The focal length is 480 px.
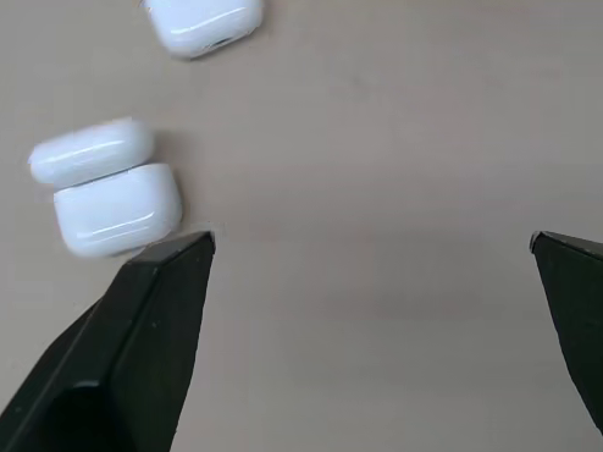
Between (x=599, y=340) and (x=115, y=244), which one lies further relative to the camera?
(x=115, y=244)

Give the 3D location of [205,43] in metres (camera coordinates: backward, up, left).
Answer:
(-0.217, 0.082, 0.043)

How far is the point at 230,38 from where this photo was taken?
218 millimetres

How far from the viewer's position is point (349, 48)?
0.728 ft

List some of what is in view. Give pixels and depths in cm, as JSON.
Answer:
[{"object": "open white case", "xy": [117, 208], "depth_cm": 20.1}]

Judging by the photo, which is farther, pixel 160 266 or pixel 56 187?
pixel 56 187

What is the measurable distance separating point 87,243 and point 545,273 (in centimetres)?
17.8

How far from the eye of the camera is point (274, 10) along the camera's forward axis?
227mm

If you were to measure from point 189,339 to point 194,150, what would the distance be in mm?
149

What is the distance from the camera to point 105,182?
0.20m

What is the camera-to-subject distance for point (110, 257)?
217 mm

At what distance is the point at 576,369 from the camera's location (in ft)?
0.27

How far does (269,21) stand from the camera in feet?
0.74

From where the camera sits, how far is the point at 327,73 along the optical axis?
221 millimetres

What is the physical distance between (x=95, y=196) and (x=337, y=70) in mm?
119

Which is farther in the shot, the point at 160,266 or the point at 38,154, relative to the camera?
the point at 38,154

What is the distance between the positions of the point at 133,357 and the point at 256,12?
18.8cm

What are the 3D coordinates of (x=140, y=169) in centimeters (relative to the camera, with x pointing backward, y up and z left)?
(-20.5, 2.4, 6.7)
